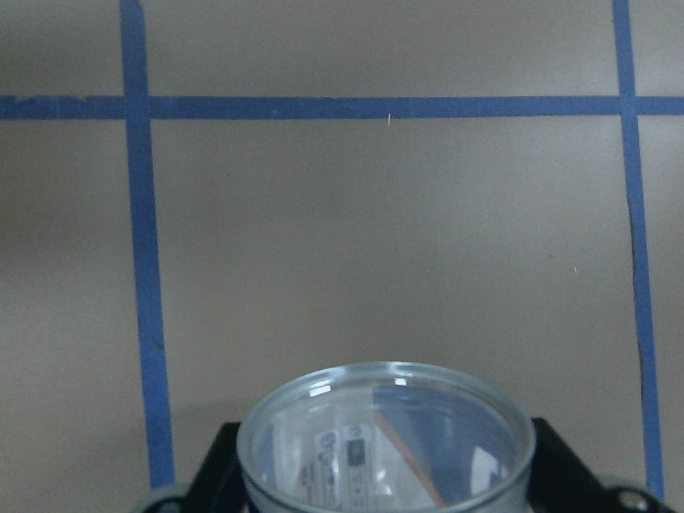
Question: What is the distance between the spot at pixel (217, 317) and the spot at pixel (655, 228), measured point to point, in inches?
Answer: Around 8.8 inches

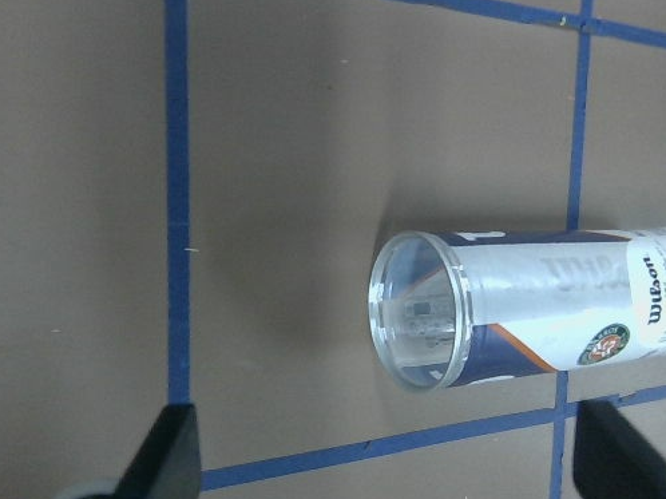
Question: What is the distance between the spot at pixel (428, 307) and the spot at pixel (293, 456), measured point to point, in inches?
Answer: Around 4.0 inches

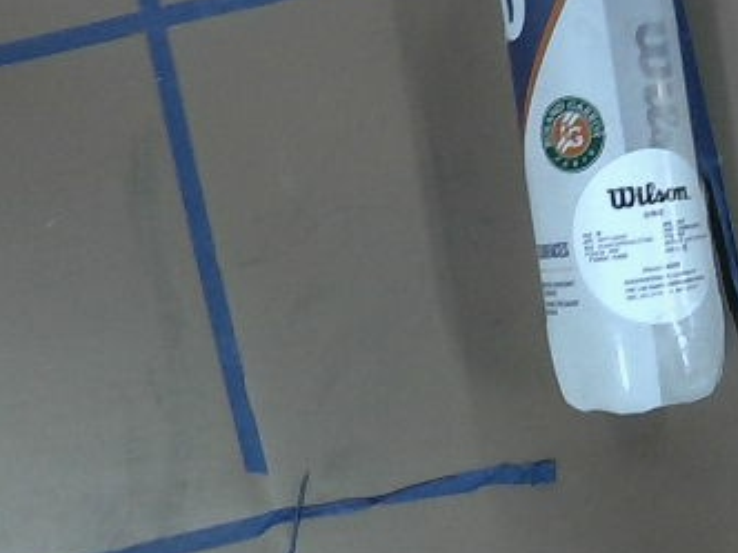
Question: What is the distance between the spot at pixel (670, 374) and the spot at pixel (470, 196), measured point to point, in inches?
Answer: Around 5.1 inches

